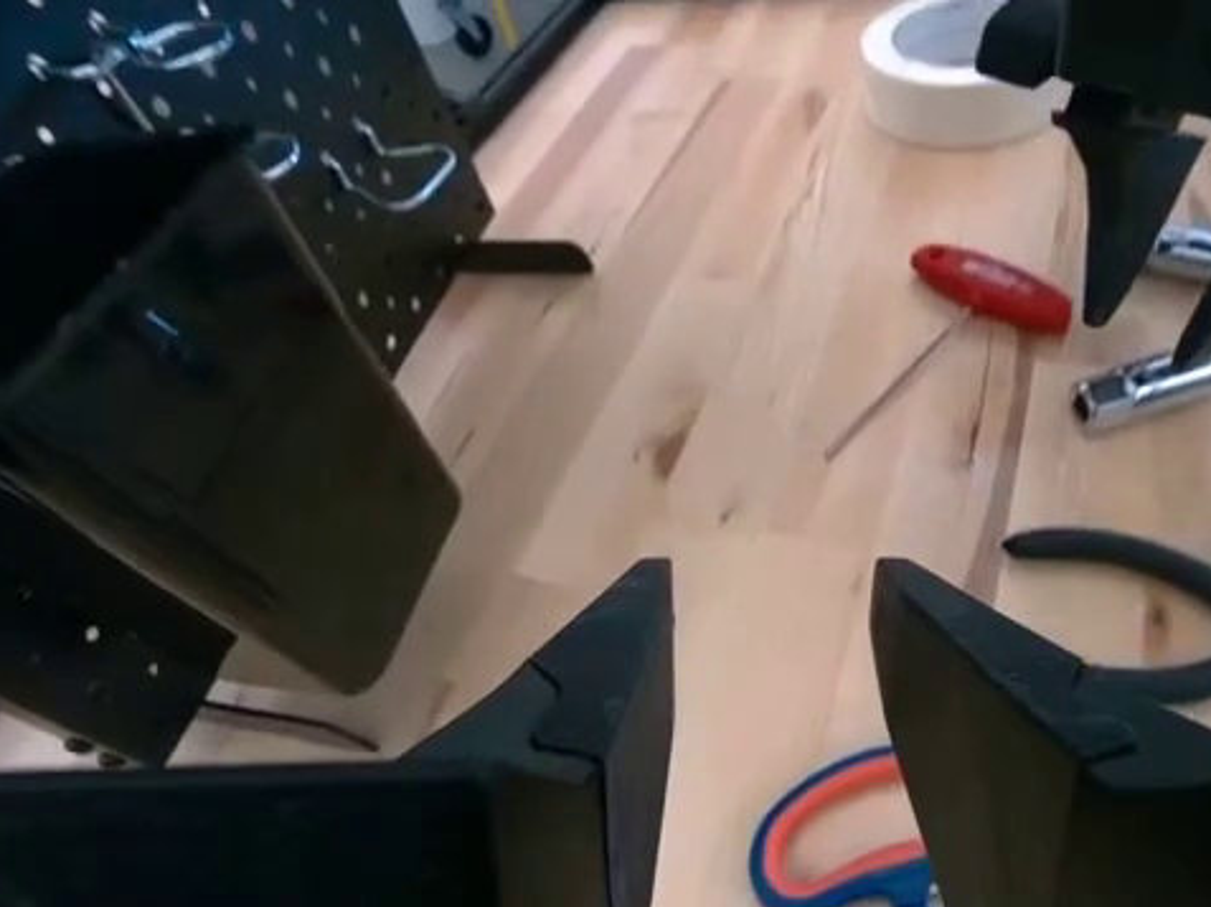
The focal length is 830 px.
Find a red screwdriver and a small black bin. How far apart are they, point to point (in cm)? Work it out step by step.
Red screwdriver: pixel (986, 283), depth ~ 35.6 cm
Small black bin: pixel (138, 377), depth ~ 15.9 cm
Gap across the image ~ 23.9 cm
Depth gap = 35.6 - 15.9 = 19.7 cm
Total distance = sqrt(gap across the image**2 + depth gap**2) = sqrt(23.9**2 + 19.7**2) = 31.0 cm
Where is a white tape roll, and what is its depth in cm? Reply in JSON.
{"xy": [935, 102], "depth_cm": 43.4}
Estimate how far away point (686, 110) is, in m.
0.525
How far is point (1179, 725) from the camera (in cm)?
6.6
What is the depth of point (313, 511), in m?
0.211
